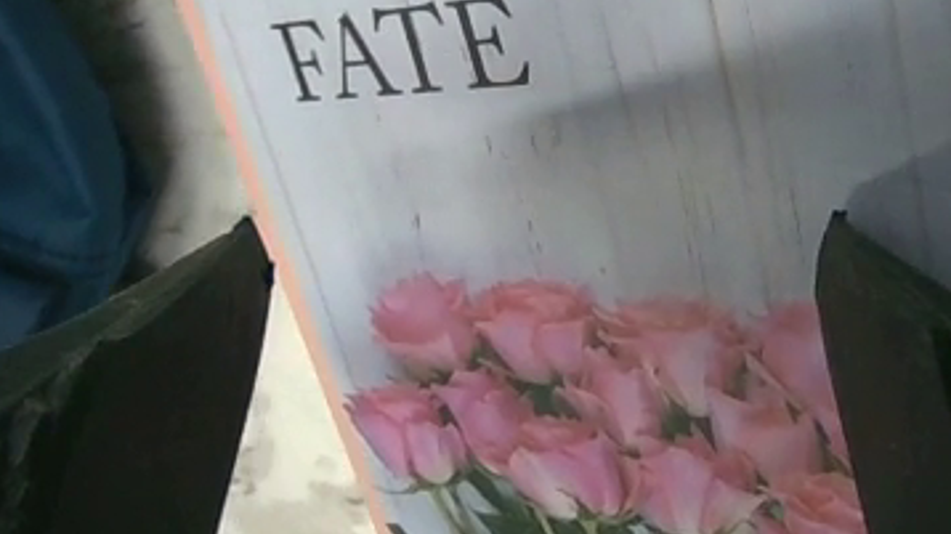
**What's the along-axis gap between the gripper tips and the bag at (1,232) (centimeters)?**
Close to 6.9 cm.

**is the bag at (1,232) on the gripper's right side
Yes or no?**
no

